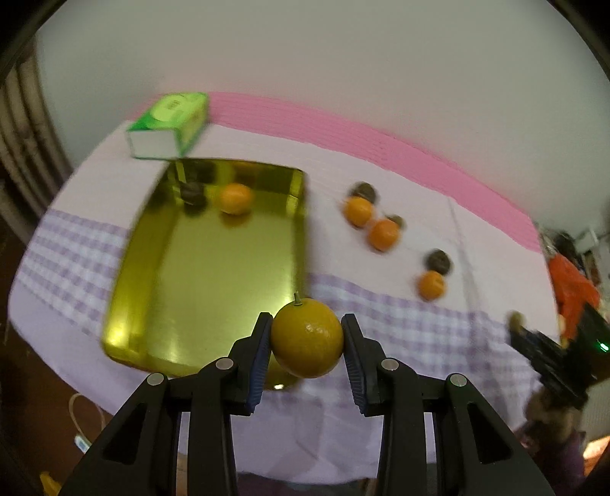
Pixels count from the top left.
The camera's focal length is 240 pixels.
**Is the dark fruit located at [193, 195] found to the left or right of the yellow-orange citrus in this wrist-cam image?
Options: right | left**
left

**From the camera's point of view, does the yellow-orange citrus need to move closer or farther to get to the green tissue pack?
Options: closer | farther**
farther

**In image coordinates, must the gold tin located at [206, 275] move up or down to reach the dark fruit located at [193, 195]?
Options: up | down**
up

**is the green tissue pack left or right of the yellow-orange citrus in this picture?
Options: left | right**
left

**To get the yellow-orange citrus over to the gold tin located at [206, 275], would it have to go right or left in the image?
Options: left | right**
left

